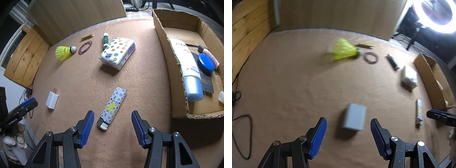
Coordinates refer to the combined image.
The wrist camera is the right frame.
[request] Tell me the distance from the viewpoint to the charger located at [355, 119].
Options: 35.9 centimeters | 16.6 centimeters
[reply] 16.6 centimeters
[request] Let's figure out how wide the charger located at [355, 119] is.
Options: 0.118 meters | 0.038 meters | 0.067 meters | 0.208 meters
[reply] 0.038 meters
